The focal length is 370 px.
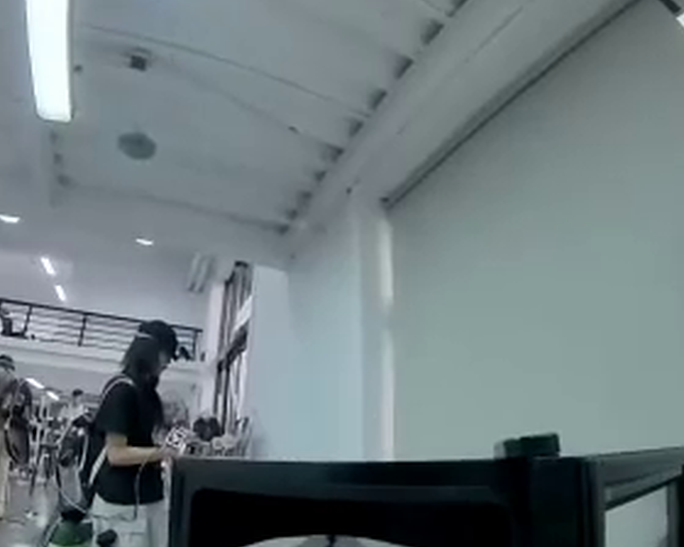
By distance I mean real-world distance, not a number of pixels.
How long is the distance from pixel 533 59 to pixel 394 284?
1296 millimetres

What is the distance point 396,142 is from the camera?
2.009 metres

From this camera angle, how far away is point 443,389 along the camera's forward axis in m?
1.528

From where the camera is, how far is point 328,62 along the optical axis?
1.863m

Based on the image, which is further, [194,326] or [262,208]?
[194,326]

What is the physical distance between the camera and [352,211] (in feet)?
7.617

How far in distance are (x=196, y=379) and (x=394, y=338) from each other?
614.4 cm

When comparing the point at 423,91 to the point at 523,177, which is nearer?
the point at 523,177

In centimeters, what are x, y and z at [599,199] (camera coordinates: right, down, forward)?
(86.0, -28.6, 112.7)

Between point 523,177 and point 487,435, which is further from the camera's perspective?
point 523,177

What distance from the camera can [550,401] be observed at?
3.542 feet

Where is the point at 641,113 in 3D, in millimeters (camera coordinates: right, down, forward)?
(985, -587, 1043)

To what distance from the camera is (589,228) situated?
1.137 metres

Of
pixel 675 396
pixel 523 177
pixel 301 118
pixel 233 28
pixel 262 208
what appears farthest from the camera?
pixel 262 208

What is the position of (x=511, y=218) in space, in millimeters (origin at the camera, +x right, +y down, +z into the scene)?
(684, -241, 1454)

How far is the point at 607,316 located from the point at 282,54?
6.030ft

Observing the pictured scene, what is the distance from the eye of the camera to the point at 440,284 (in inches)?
68.26

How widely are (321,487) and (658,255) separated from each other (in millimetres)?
1170

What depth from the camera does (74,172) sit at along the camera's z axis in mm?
2370

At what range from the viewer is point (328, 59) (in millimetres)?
1848

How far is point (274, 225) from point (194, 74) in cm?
149.3

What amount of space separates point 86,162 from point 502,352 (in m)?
2.823

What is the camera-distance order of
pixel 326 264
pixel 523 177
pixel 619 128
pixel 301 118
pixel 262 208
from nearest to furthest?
pixel 619 128 < pixel 523 177 < pixel 301 118 < pixel 326 264 < pixel 262 208
